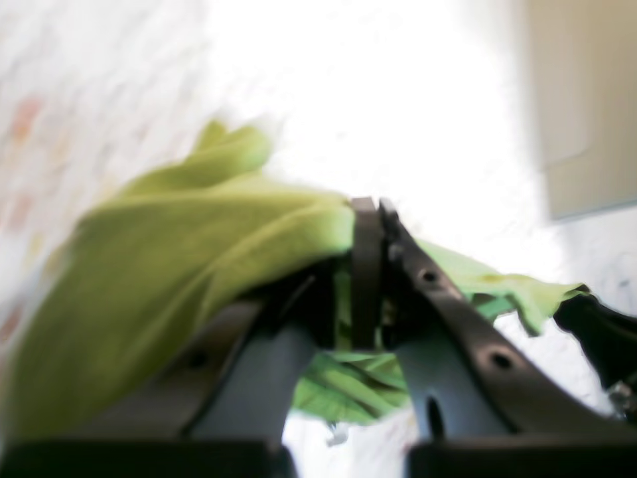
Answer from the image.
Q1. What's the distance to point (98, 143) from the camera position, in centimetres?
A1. The depth is 26.8 centimetres.

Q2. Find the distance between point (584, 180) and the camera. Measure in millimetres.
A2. Looks like 602 millimetres.

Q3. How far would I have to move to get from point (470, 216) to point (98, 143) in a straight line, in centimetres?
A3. approx 43.5 centimetres

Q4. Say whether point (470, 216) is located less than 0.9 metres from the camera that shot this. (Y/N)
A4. Y

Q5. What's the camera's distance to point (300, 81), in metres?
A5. 0.380 metres.

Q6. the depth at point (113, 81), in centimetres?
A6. It's 28.1 centimetres away.

